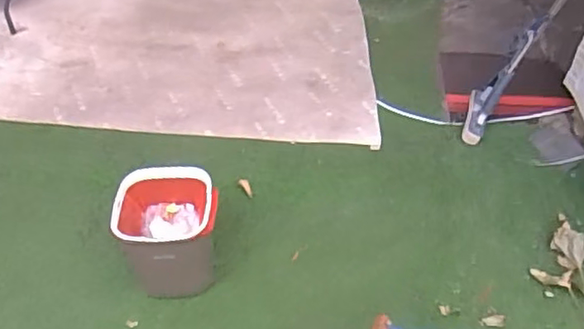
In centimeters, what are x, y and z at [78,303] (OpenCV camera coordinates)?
(-55.0, 36.0, 157.4)

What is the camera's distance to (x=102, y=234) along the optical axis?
1.705 m

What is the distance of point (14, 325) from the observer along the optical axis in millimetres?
1542

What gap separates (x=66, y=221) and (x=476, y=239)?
1.158m

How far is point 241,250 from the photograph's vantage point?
169.6 cm

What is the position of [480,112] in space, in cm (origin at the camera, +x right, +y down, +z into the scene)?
(60.4, -16.6, 195.8)

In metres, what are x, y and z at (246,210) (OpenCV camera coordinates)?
(-0.135, 0.135, 1.795)

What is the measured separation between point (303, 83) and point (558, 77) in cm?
90.6

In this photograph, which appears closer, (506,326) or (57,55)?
(506,326)

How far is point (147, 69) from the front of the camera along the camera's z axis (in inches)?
88.49

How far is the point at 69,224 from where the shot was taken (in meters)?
1.733

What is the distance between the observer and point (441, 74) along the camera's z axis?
88.00 inches

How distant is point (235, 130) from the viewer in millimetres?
2016

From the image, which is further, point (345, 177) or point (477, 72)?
point (477, 72)

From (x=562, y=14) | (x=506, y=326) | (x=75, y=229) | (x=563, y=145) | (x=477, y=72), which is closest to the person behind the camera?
(x=506, y=326)

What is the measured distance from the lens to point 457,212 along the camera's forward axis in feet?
5.786

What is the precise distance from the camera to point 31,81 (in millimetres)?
2139

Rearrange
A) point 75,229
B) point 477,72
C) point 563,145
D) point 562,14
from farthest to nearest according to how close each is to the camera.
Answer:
point 562,14 → point 477,72 → point 563,145 → point 75,229

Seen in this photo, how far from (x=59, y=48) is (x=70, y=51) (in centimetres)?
6.0

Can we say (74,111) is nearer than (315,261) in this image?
No

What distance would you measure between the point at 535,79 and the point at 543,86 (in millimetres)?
46

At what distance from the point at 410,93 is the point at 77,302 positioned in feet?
4.270

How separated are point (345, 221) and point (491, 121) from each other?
679 mm
